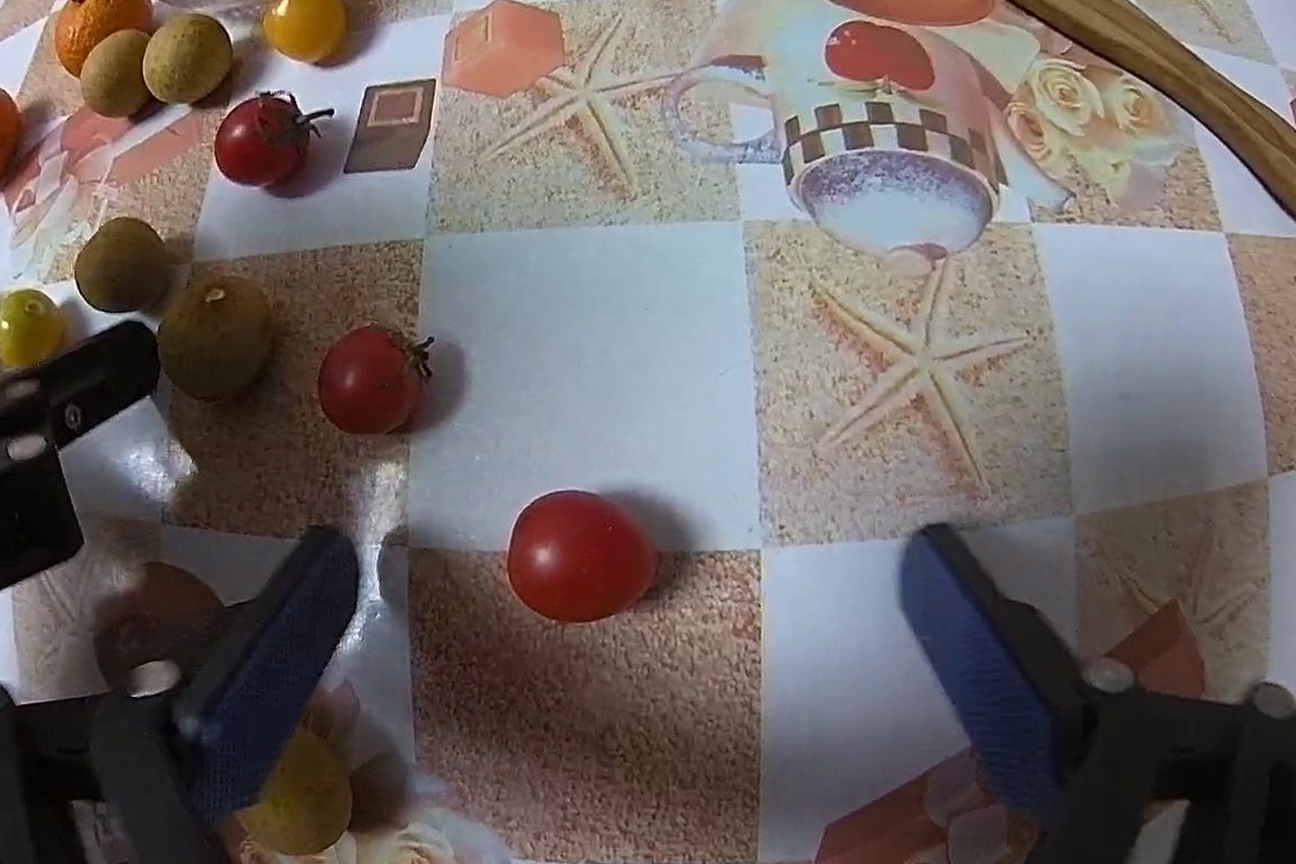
Query: Suppose the picture is rotated 270 degrees counterclockwise. Is the longan then in the top or bottom half?
Result: top
Query: To help a person at the camera spot the red tomato at [581, 555], should I tell them it's right or left of the longan?
Result: right
